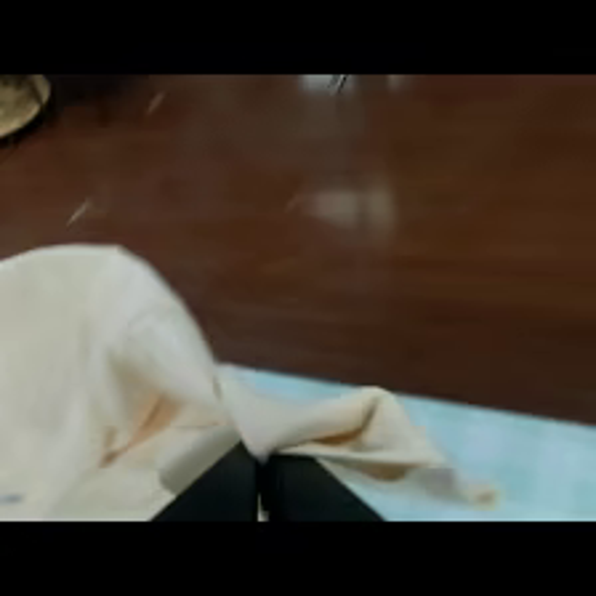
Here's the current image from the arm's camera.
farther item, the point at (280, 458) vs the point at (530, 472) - The point at (530, 472)
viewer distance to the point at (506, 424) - 0.650 metres
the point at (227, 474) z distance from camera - 0.156 metres
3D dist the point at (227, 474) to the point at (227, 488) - 0.009 metres
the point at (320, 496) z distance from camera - 0.143 metres
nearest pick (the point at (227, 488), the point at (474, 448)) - The point at (227, 488)
